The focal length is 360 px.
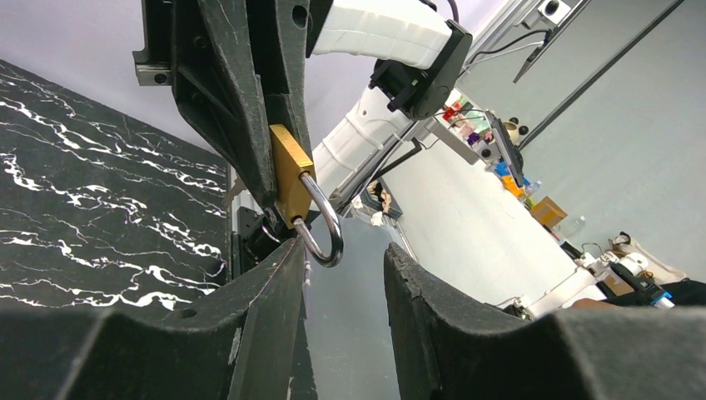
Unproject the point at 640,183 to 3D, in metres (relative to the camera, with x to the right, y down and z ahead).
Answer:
(1.814, -0.122, 2.191)

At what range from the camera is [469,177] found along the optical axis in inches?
112.63

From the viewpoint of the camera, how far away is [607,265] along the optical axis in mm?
904

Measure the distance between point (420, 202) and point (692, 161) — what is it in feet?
5.713

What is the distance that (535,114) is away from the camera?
2825 mm

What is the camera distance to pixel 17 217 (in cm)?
39.9

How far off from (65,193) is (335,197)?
1.887 ft

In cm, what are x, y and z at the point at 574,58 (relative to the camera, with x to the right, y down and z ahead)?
(175.7, -111.6, 274.6)

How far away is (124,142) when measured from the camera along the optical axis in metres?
0.596

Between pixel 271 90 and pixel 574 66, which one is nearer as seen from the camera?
pixel 271 90

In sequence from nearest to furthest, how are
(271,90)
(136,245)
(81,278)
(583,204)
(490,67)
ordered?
(271,90)
(81,278)
(136,245)
(583,204)
(490,67)

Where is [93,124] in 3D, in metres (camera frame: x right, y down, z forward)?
(-0.411, -0.128, 0.579)

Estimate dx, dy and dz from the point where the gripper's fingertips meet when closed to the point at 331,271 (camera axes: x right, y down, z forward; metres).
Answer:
(-0.027, 0.119, 0.579)

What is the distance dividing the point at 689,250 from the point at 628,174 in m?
0.546

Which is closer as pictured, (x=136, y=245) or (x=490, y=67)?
(x=136, y=245)

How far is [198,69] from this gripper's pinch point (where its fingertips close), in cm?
10.5

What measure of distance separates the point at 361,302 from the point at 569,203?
227.5 centimetres

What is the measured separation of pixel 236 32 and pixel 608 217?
8.888 ft

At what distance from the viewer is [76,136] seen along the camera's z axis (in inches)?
21.14

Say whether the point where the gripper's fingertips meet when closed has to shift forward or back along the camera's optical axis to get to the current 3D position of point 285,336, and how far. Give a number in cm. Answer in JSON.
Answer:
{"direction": "back", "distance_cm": 4.4}

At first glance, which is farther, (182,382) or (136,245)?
(136,245)

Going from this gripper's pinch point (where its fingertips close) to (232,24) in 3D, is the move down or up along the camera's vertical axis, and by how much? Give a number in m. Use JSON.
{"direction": "up", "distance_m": 0.088}

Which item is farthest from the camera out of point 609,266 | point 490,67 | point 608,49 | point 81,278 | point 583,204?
point 490,67

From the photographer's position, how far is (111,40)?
0.596 meters

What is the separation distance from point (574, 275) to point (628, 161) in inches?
70.88

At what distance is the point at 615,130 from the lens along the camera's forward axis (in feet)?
7.839

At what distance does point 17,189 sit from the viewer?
42.0 centimetres
